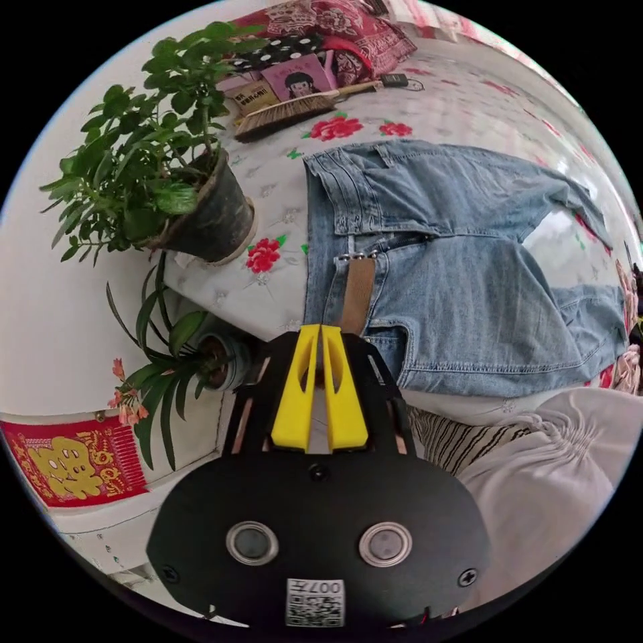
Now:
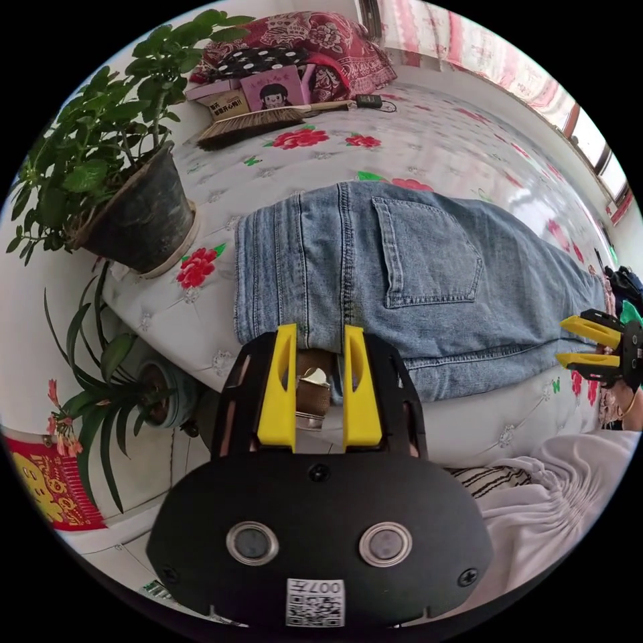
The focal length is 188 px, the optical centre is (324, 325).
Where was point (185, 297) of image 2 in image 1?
[257, 280]
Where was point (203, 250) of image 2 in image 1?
[266, 240]
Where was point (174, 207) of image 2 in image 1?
[238, 207]
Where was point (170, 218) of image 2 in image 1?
[236, 216]
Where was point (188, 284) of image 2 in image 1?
[258, 270]
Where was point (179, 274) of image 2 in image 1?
[247, 261]
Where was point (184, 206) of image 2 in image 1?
[245, 204]
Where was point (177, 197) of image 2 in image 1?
[239, 199]
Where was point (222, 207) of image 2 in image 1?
[276, 201]
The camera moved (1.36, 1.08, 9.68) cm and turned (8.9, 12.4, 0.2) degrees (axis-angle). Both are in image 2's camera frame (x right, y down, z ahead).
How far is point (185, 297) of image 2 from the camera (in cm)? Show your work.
Same point in image 1: (257, 280)
Lens distortion: too large to triangulate
Depth ~ 30.4 cm
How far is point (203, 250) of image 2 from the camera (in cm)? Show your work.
Same point in image 1: (266, 240)
Lens distortion: too large to triangulate
Depth ~ 33.6 cm
